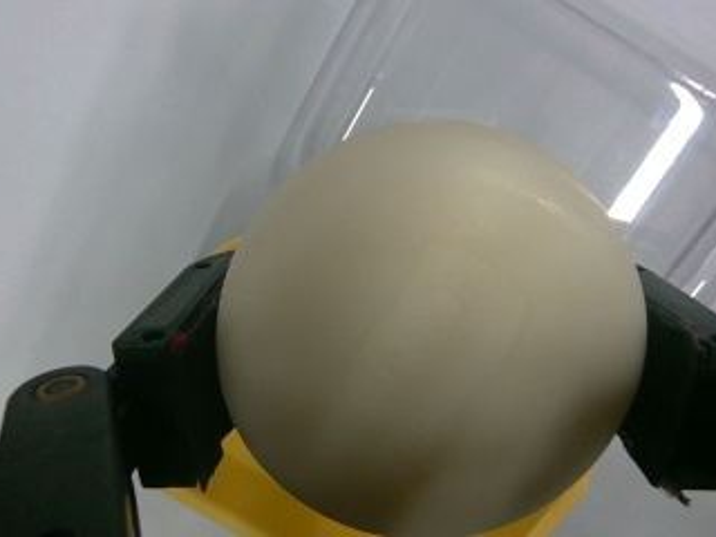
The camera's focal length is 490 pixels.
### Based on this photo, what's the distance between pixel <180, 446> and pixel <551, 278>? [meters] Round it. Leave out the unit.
0.06

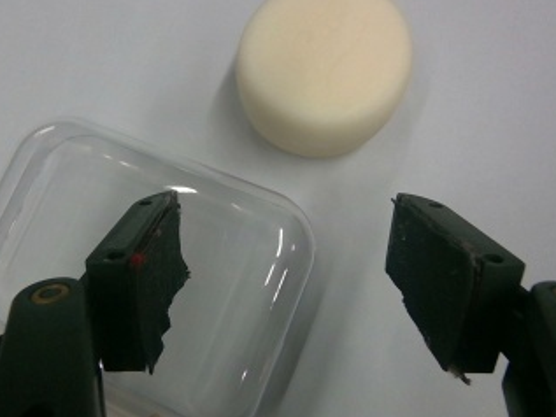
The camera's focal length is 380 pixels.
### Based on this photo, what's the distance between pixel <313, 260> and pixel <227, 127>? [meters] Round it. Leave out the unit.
0.07

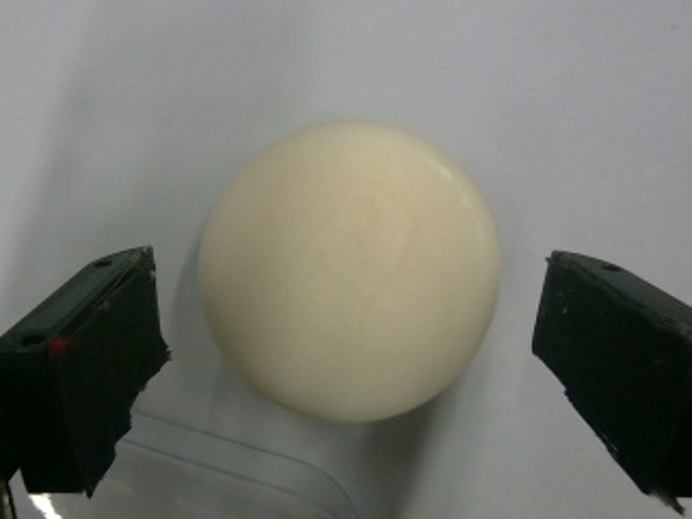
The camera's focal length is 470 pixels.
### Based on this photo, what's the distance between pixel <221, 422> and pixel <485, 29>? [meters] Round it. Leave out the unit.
0.14

